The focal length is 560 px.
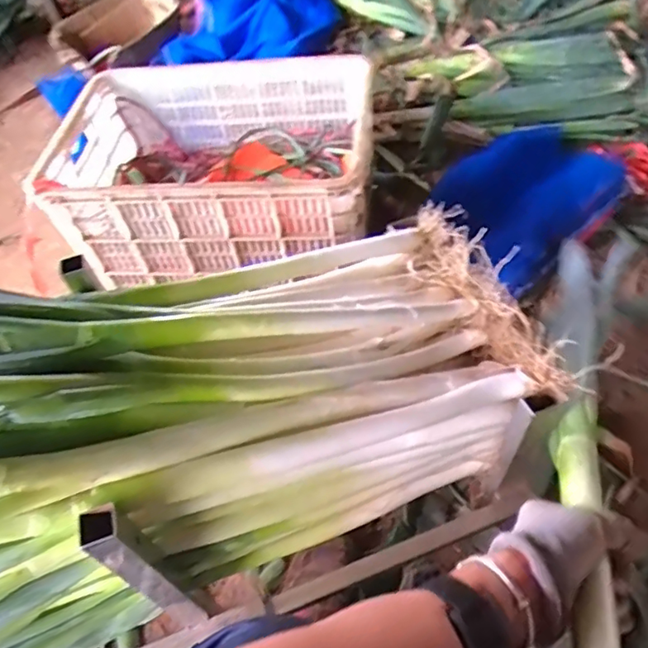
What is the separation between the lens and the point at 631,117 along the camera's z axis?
1136mm

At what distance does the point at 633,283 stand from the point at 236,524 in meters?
0.79

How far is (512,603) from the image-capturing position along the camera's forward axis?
0.34 m

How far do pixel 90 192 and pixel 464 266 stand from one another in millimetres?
576

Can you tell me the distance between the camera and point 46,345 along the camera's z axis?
410mm

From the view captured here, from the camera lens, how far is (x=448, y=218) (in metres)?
0.65

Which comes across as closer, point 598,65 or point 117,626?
point 117,626

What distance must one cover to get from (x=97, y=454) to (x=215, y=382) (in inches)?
4.07

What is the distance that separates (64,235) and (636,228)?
1.01 m

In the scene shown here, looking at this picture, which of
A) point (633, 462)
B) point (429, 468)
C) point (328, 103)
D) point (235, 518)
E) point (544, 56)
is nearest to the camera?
point (235, 518)

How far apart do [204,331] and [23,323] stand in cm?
13.3

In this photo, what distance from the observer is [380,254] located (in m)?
0.63

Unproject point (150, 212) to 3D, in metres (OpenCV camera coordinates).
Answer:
(-0.257, -0.165, 0.830)

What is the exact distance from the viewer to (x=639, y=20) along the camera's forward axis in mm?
1209

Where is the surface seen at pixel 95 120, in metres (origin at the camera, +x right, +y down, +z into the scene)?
(-0.382, -0.340, 0.935)

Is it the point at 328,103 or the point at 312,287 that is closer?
the point at 312,287

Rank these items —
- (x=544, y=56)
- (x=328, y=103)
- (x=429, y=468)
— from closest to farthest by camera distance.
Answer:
(x=429, y=468) < (x=328, y=103) < (x=544, y=56)

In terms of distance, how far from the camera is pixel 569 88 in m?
1.14

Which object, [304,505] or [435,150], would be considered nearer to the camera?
[304,505]

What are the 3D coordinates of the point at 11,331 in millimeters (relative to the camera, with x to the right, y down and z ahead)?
(-227, 6, 407)

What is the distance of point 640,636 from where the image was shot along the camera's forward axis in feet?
1.99

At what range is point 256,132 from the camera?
105.1 centimetres

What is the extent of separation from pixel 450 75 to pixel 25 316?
98.4 centimetres
